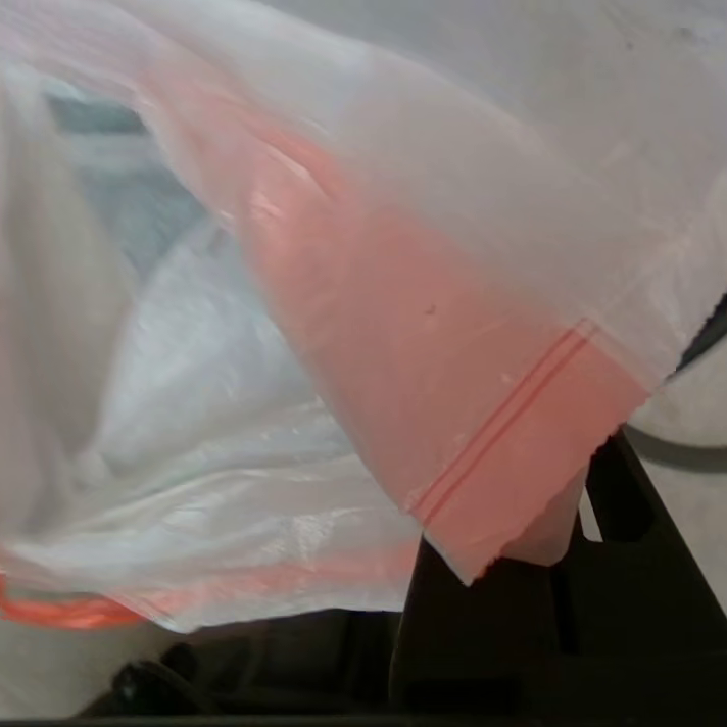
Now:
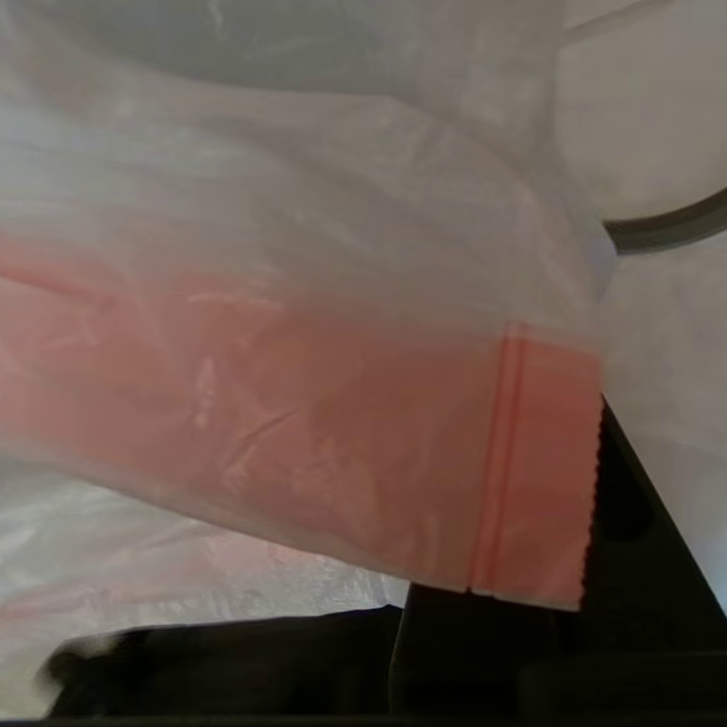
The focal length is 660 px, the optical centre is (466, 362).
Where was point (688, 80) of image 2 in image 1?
out of view
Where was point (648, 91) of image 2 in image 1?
[718, 354]
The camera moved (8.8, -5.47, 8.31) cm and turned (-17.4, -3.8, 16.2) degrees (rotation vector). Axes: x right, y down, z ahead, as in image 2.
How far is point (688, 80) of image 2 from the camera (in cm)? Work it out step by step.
In image 1: out of view, so can't triangulate
Estimated depth ~ 35.2 cm
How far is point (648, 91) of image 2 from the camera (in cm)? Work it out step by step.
In image 1: (718, 354)
Lens distortion: small
With the camera's turn undone = (718, 354) rotated by (17.4, 3.8, -16.2) degrees = (745, 60)
Shift in x = 745 - 648 = 97 px
Pixels from centre = 745 - 466 = 279 px
Depth = (focal length * move right - pixels from centre * move ahead) / shift = (660 * 8.8 - 279 * 8.31) / 97 = (5808 - 2318.49) / 97 = 3489.51 / 97 = 36.0 cm
